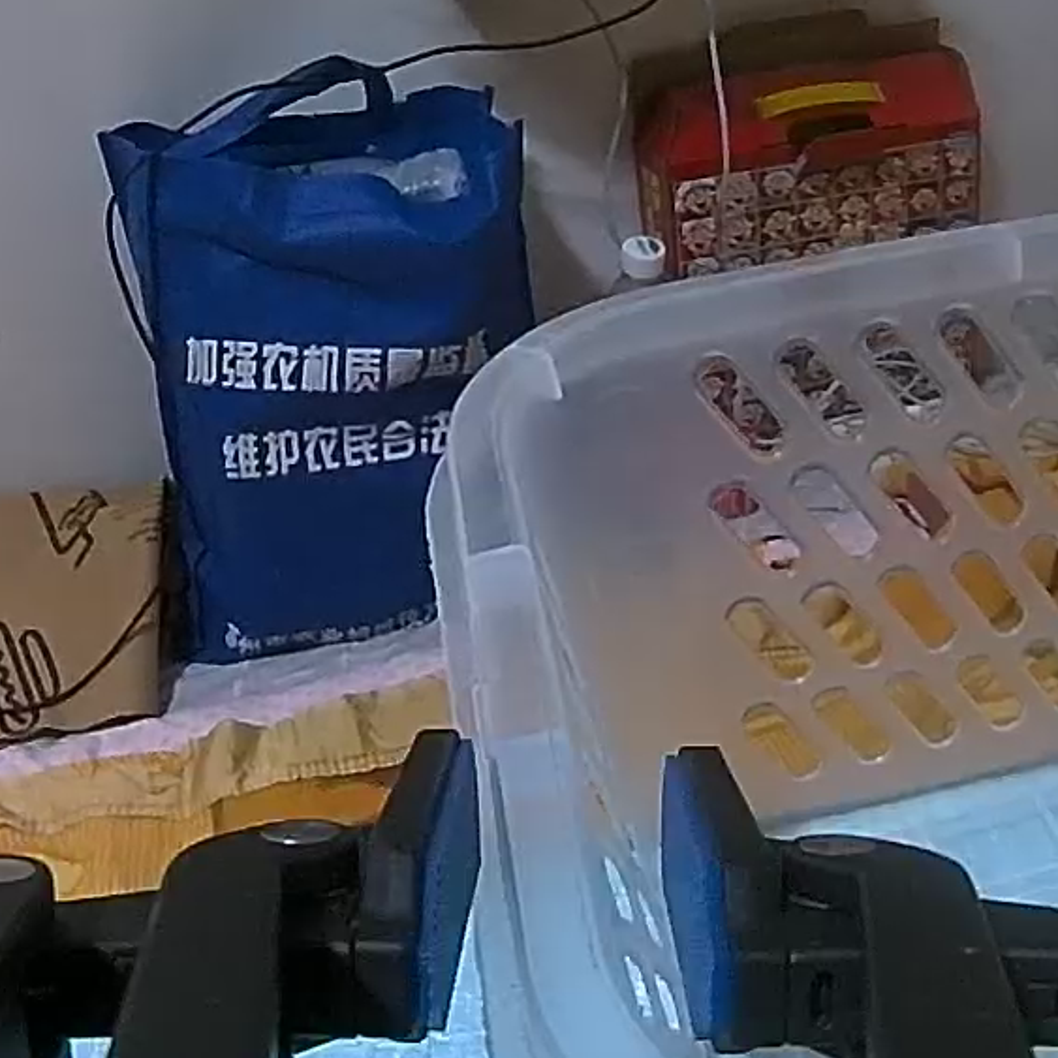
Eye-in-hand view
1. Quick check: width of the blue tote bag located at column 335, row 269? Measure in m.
roughly 0.241 m
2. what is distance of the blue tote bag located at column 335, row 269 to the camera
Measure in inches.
roughly 32.9 in
